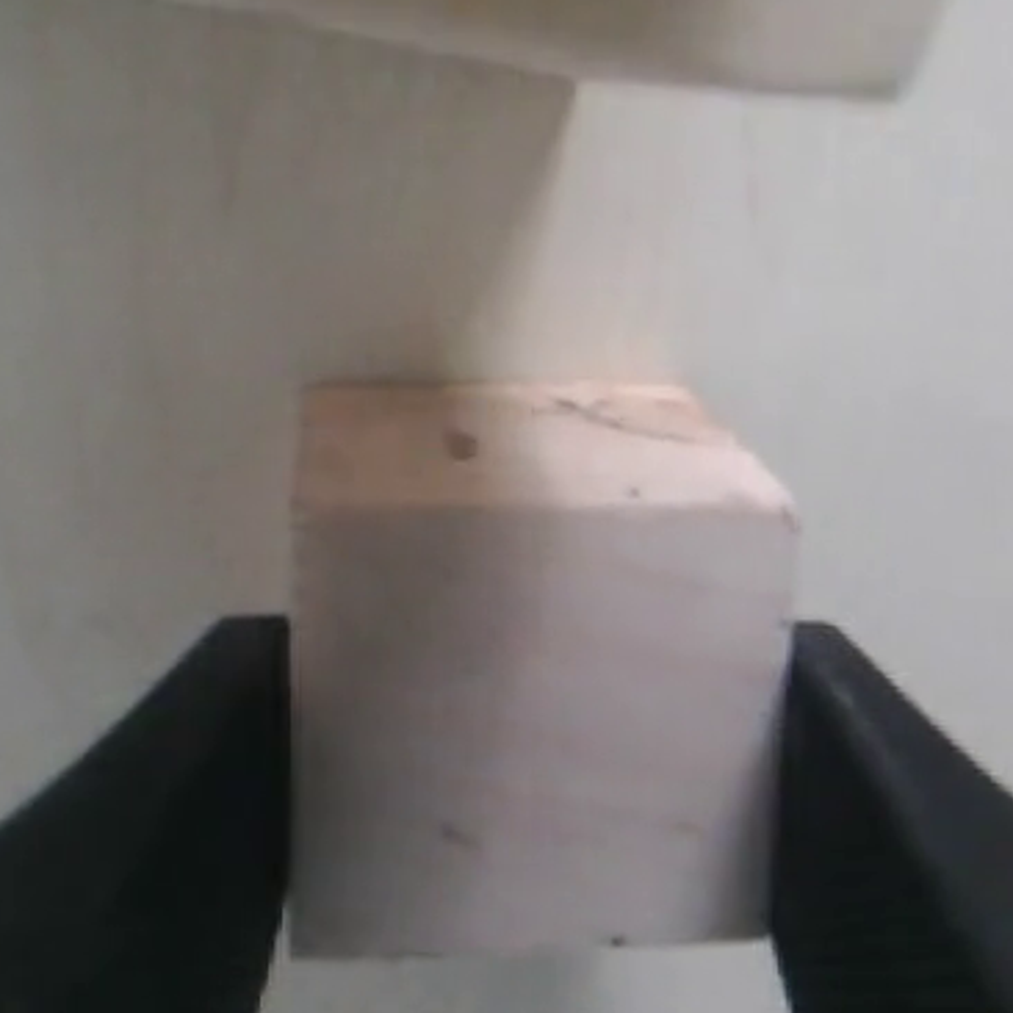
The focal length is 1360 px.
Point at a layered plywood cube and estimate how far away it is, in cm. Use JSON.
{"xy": [541, 593], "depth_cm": 10.1}
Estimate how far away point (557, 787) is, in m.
0.104
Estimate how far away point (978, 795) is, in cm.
8.8
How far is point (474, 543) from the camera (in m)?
0.100
